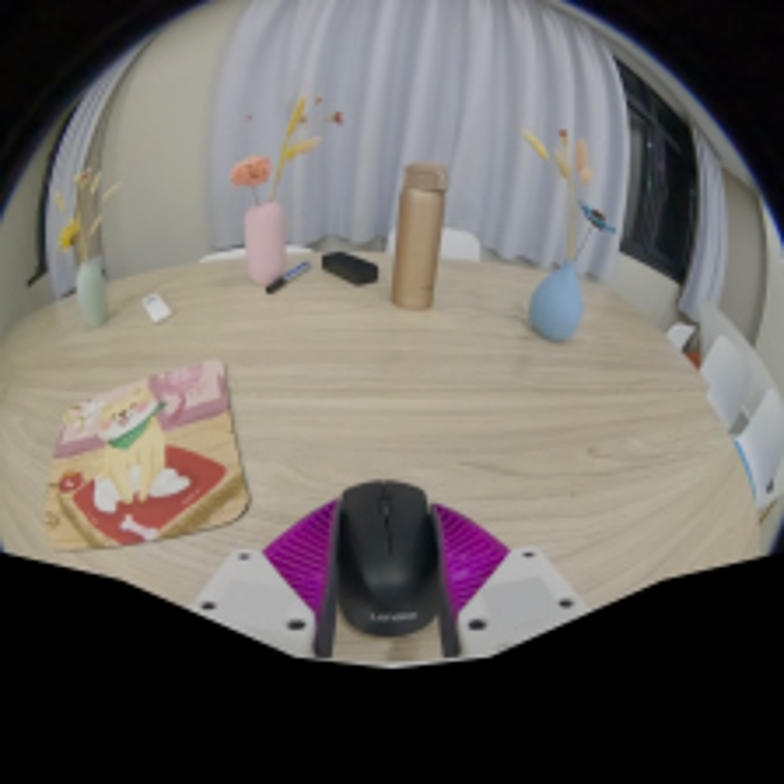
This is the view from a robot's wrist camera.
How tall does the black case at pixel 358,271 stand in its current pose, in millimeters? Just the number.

33

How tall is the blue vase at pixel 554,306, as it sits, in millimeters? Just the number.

103

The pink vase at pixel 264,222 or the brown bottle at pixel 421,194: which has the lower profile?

pink vase

